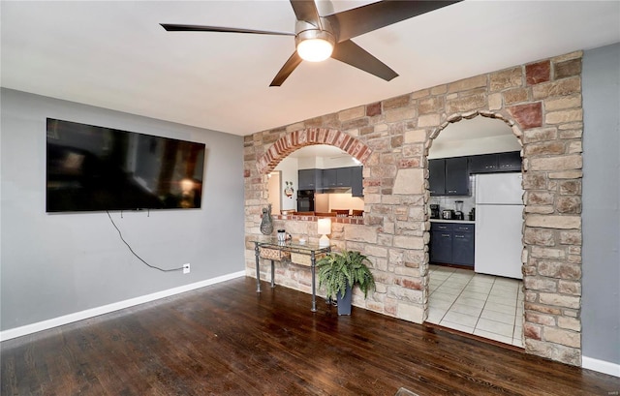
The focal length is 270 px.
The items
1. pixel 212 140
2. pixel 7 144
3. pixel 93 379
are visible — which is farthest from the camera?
pixel 212 140

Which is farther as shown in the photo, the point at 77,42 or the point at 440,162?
the point at 440,162

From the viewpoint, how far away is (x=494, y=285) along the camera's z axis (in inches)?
163

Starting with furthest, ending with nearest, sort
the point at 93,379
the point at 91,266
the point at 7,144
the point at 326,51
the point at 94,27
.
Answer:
1. the point at 91,266
2. the point at 7,144
3. the point at 93,379
4. the point at 94,27
5. the point at 326,51

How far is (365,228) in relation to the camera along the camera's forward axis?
10.6 feet

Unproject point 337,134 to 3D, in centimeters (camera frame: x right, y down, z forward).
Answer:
(36, -82, 346)

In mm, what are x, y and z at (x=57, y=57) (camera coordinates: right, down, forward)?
(-1942, -1081, 2066)

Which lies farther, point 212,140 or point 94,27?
point 212,140

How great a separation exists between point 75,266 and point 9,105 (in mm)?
1749

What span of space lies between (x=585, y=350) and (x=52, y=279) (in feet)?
16.2

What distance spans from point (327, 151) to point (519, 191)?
3.69 meters

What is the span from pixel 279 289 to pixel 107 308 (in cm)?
211

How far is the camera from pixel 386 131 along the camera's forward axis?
10.0 ft

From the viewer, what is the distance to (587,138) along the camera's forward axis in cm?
206

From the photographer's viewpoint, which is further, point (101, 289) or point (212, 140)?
point (212, 140)

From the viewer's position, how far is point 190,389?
1912 millimetres

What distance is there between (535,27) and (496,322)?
2726 mm

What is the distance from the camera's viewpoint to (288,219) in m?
4.14

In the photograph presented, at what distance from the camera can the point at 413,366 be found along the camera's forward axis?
214 centimetres

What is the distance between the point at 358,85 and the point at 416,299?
2283 mm

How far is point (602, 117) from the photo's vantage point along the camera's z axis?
2.02 meters

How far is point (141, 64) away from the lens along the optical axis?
2176mm

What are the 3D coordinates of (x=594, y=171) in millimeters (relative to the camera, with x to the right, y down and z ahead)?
(2165, -199, 2045)
